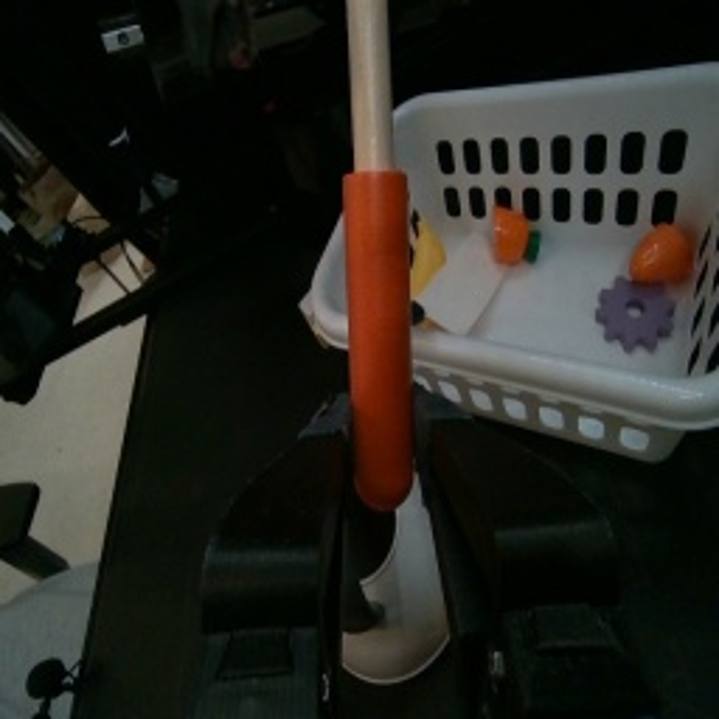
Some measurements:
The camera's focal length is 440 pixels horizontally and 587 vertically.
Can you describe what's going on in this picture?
A black gripper is at the bottom of the view, with a pale rod that has an orange, rounded end between its fingers. Behind it, a white plastic container with slotted sides sits on a dark surface and holds a few colourful items. Part of a lighter floor and some dim equipment show on the left.
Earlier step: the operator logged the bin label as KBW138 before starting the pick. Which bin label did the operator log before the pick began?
The operator logged the bin label as KBW138.
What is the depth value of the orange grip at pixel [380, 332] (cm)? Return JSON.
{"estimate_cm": 12.4}
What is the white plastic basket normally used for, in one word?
Storage
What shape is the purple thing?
It is shaped like a gear, with teeth around its edge and a hole in the middle.
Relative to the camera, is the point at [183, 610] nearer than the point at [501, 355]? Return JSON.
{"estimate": false}
